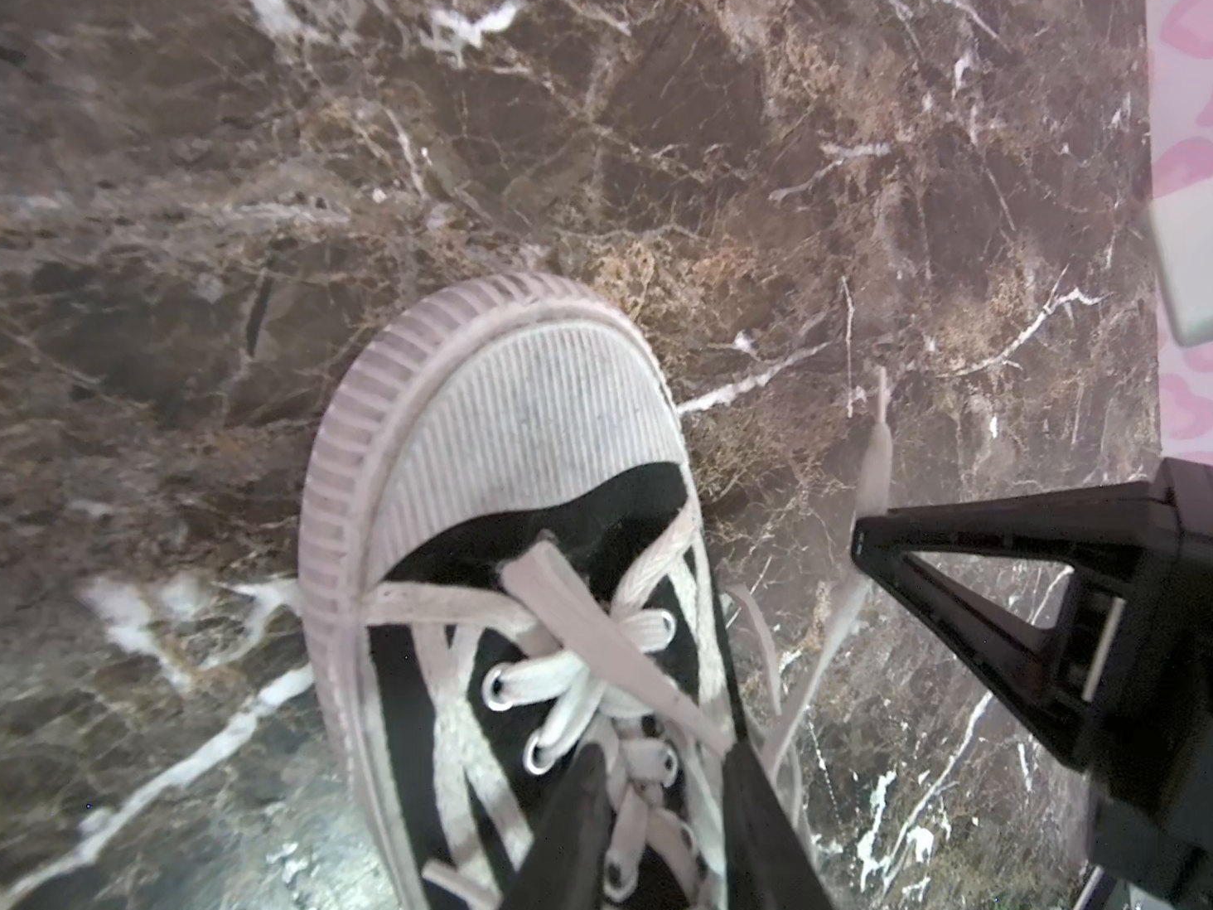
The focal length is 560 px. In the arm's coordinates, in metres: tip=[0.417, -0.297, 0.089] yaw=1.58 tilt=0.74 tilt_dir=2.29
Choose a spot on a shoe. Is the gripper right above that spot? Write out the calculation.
Shoe: at (514, 621)
Where the gripper would land: (567, 707)
Offset right in the image: about -0.010 m
Offset up in the image: about 0.017 m
Image right, in the arm's axes = (cos(yaw), sin(yaw)) = (cos(1.58), sin(1.58)) = (-0.009, 1.000)
Image up, in the arm's axes = (-sin(yaw), cos(yaw)) = (-1.000, -0.009)
Move = offset right * image right + offset up * image up = -0.010 * (-0.009, 1.000) + 0.017 * (-1.000, -0.009) = (-0.017, -0.010) m
New position = tip + move = (0.417, -0.297) + (-0.017, -0.010) = (0.400, -0.307) m
Length of the move = sqrt((-0.017)^2 + (-0.010)^2) = 0.01972 m
Lined up (within 0.02 m)? 0.01972 < 0.02, so yes
